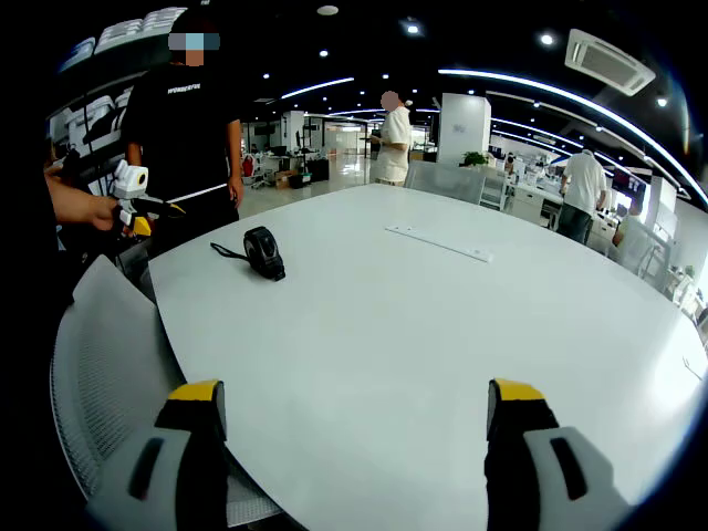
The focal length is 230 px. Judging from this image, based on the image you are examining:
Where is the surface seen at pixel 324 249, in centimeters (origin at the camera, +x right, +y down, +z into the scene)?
(-7.8, -5.6, 53.3)

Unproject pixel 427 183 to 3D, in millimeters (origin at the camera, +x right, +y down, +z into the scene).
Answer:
(374, -491, 1160)

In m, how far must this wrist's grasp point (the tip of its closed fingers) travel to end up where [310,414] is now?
0.134

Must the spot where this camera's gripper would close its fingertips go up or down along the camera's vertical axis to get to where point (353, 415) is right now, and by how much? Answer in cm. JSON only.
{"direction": "down", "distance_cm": 8.7}

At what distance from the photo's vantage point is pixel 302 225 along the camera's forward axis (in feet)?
2.204

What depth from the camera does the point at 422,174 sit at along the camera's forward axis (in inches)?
46.35

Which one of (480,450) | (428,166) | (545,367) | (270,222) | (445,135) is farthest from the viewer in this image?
(445,135)

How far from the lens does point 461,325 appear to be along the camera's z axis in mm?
327

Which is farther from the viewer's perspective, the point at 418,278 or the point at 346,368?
the point at 418,278

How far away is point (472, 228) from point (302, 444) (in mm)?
751

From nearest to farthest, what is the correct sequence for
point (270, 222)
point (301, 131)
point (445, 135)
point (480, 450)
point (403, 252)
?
point (480, 450) < point (403, 252) < point (270, 222) < point (445, 135) < point (301, 131)

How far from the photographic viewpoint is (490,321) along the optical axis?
1.089 feet

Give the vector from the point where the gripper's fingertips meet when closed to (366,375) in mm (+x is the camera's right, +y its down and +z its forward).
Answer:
(6, 59, 133)

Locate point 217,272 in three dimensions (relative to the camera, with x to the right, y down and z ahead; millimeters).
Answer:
(-306, -2, 442)

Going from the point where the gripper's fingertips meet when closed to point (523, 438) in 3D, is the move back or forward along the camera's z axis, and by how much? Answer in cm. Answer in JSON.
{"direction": "back", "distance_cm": 8.5}

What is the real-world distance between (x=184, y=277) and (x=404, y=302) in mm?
473

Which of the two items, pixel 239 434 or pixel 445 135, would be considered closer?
pixel 239 434

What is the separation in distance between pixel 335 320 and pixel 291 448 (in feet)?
0.643

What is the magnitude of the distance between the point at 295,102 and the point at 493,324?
6.931 meters

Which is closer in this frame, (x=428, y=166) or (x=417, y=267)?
(x=417, y=267)

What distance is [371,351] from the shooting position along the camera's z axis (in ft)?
0.950

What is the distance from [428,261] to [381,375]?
1.012 ft

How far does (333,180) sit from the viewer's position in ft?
15.273

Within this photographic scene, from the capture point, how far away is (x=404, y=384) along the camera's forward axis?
0.246 m

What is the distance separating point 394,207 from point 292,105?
633.5cm

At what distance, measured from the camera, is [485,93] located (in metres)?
3.148

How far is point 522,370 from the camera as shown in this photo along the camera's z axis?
0.803 feet
